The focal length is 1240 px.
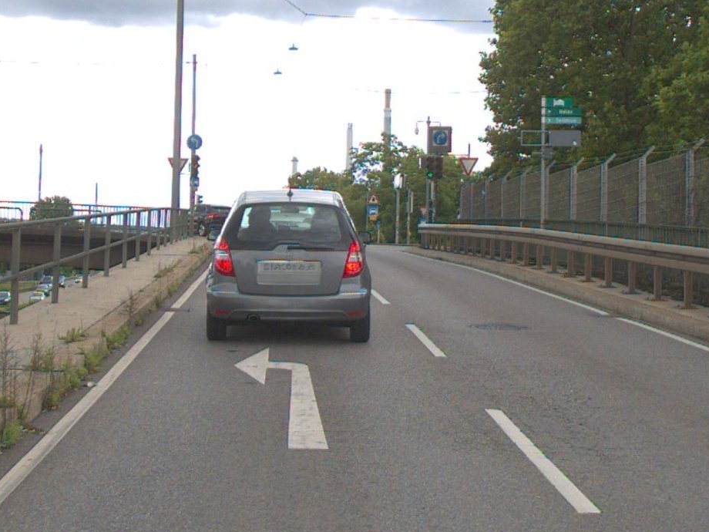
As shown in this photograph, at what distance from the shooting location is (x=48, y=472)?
23.3ft

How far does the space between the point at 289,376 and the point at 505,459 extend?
3.46 m

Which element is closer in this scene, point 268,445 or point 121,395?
point 268,445

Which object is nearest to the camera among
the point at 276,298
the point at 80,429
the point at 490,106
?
the point at 80,429

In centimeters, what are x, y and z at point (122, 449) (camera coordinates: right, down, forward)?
(-141, 106, 759)

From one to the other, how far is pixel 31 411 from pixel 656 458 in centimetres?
397

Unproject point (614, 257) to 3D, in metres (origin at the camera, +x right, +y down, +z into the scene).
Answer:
(4.33, -0.14, 20.85)

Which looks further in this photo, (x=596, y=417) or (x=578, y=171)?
(x=578, y=171)

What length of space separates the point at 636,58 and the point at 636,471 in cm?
2751

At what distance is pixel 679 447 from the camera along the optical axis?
26.1 ft

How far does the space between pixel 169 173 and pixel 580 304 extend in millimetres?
31550

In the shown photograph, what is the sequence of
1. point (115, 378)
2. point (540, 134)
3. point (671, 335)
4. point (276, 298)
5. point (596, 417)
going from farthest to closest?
point (540, 134)
point (671, 335)
point (276, 298)
point (115, 378)
point (596, 417)

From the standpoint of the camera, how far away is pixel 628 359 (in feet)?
39.8

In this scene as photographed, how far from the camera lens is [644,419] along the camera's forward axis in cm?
898

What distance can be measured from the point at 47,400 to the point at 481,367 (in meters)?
4.28

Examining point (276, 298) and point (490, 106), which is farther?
point (490, 106)

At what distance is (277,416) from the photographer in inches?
342

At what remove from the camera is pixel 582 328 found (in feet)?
49.6

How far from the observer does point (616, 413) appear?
9.10 m

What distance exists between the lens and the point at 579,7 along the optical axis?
3078 cm

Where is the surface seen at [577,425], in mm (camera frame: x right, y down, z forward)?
(1553, 1053, 8774)

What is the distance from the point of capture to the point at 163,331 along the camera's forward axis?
14064 mm

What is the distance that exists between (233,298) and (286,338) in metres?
1.00
